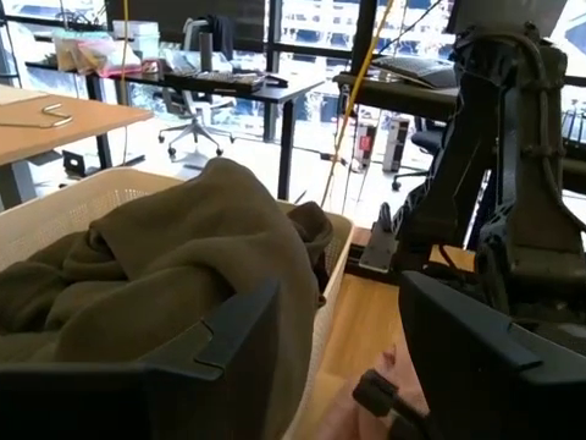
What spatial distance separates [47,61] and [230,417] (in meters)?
2.659

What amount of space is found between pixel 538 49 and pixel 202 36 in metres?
2.055

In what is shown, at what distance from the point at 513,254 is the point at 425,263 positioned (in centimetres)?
35.9

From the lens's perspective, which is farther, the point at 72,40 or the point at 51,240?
the point at 72,40

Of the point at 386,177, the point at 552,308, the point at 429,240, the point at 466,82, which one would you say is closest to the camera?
the point at 552,308

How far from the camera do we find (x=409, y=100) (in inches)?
37.20

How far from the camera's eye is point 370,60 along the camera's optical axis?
977 millimetres

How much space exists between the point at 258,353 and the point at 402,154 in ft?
10.633

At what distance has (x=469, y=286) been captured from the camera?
2.236 feet

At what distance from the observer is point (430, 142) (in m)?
2.451

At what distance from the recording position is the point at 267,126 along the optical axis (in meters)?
3.380

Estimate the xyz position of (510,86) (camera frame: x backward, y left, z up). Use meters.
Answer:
(-0.384, -0.214, 0.131)

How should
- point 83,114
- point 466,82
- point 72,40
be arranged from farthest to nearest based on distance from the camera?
point 72,40 > point 83,114 > point 466,82

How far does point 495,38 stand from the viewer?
0.407 meters

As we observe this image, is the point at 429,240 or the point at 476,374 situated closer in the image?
the point at 476,374

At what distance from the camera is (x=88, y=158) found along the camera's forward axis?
2.847 metres

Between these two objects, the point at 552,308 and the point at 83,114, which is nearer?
the point at 552,308

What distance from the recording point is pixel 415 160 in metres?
3.155

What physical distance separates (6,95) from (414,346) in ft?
5.730

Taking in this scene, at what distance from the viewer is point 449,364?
0.248 feet

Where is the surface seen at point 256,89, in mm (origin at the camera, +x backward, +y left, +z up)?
(-1941, 176, 636)

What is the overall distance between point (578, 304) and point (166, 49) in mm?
2350

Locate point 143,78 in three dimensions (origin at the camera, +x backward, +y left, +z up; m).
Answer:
(-2.068, 0.780, 0.736)
